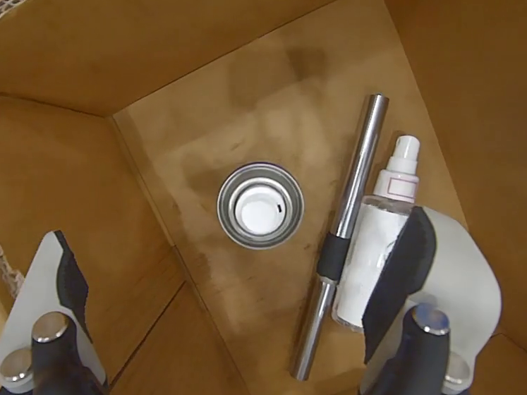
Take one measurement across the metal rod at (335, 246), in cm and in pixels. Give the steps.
Physical size ≈ 22.9 cm
Edge pixels: (296, 379), (380, 94)
Size in pixels = √((380 - 296)² + (379 - 94)²) = 297 px
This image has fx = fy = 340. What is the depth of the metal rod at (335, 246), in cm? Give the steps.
Depth = focal length × physical size / size in pixels = 340 × 22.9 / 297 = 26.2 cm
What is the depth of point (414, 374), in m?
0.067
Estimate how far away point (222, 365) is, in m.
0.270
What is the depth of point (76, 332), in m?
0.086
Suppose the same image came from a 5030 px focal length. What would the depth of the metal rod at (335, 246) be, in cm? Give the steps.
Depth = focal length × physical size / size in pixels = 5030 × 22.9 / 297 = 387.8 cm
